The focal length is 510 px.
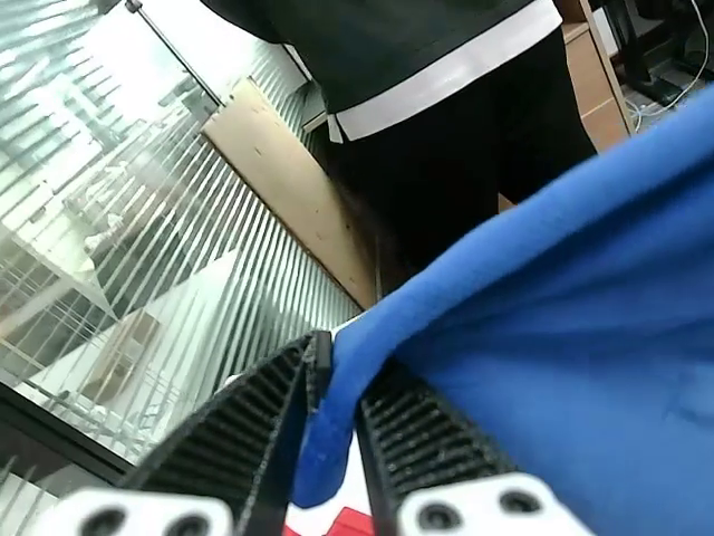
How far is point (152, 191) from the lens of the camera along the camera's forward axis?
2.998 feet

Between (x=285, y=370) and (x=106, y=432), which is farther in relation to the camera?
(x=106, y=432)

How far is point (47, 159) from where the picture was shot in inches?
29.86

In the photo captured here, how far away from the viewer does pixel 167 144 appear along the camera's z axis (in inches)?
39.46

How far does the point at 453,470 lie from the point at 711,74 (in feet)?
7.46

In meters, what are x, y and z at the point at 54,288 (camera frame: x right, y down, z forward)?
(-0.392, 0.037, 0.686)

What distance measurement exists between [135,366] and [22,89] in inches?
17.68

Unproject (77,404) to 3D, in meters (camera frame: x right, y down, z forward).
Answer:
(-0.337, 0.181, 0.642)

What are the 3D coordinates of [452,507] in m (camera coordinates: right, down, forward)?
(0.015, 0.035, 0.073)

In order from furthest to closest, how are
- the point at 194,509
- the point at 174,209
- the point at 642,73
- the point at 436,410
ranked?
the point at 642,73
the point at 174,209
the point at 436,410
the point at 194,509

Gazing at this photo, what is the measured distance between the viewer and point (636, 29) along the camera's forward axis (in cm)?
214.2

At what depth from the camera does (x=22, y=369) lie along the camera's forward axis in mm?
603

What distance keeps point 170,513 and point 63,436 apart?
63.0cm

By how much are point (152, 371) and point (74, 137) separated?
1.298 ft

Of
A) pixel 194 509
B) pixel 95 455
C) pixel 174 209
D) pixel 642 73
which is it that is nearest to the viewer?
pixel 194 509

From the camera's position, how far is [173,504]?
72 mm

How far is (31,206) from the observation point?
2.310ft

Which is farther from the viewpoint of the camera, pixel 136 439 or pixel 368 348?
pixel 136 439

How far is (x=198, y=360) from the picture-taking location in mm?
825

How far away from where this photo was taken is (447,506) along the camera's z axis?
73 mm

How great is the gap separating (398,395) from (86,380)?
0.67 metres

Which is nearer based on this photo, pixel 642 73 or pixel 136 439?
pixel 136 439

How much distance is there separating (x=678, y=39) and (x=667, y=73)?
0.19 m
